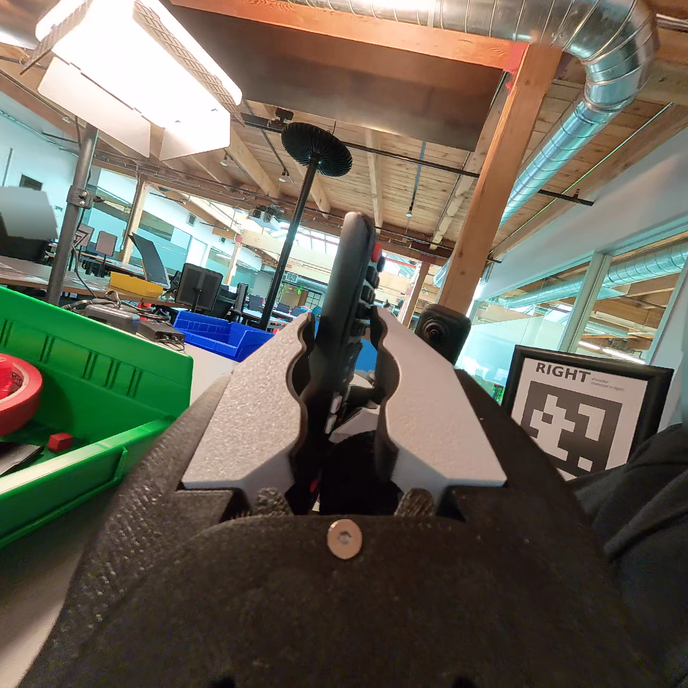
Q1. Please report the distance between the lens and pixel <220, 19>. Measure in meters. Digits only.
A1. 2.180

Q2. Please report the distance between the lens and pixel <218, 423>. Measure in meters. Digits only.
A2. 0.077

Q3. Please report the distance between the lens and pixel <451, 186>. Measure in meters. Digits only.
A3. 4.080

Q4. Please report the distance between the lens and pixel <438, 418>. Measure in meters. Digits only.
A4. 0.077

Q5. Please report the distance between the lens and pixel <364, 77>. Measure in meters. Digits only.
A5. 2.134

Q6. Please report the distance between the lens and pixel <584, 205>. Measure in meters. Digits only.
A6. 3.048

